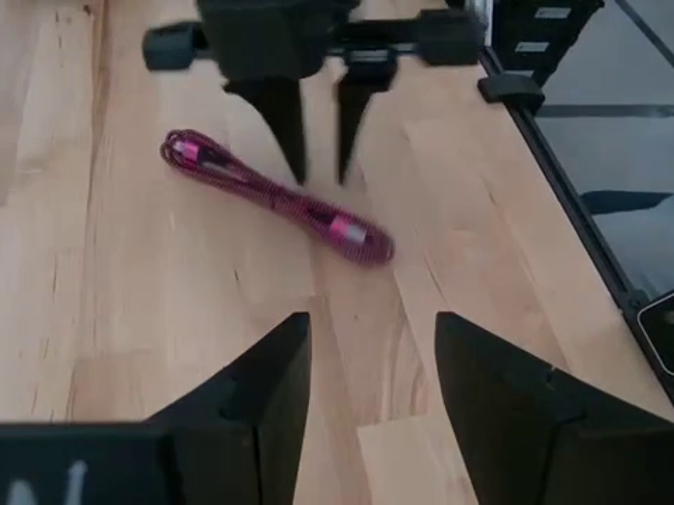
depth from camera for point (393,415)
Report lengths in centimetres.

24.5 centimetres.

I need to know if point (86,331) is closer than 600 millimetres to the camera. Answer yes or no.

Yes.

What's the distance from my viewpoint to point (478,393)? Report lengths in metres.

0.082 metres.

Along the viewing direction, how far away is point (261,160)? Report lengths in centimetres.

32.6 centimetres.

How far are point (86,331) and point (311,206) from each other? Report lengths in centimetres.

14.9 centimetres.

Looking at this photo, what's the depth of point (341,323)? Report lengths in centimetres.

26.9 centimetres.

